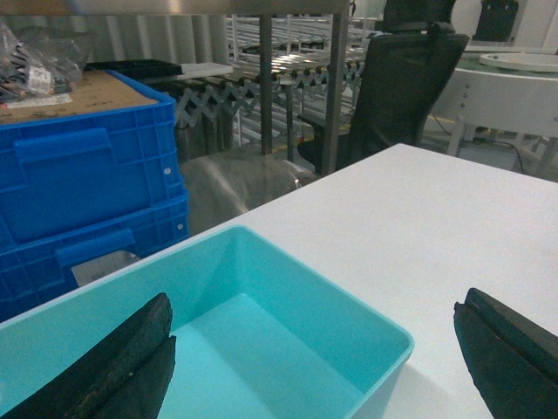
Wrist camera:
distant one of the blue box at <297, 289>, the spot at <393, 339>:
The blue box at <297, 289>
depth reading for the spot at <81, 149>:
45.8 cm
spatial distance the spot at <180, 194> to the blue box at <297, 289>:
32.1 cm
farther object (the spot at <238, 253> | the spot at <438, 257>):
The spot at <438, 257>
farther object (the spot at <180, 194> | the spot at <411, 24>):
The spot at <411, 24>
